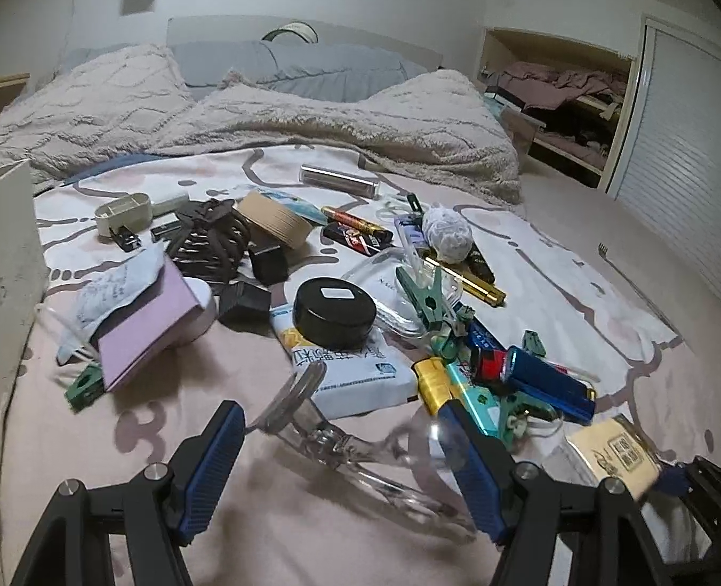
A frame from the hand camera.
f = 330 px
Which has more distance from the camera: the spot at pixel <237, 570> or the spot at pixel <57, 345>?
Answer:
the spot at pixel <57, 345>
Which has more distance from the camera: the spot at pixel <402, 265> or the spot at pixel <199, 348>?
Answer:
the spot at pixel <402, 265>
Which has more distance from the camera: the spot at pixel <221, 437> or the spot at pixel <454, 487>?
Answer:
the spot at pixel <454, 487>
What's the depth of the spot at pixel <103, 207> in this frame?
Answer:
around 25.5 centimeters
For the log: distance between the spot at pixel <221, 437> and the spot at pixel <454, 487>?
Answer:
around 10.6 centimeters
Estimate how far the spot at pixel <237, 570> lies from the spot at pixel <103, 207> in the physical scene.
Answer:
around 34.4 centimeters
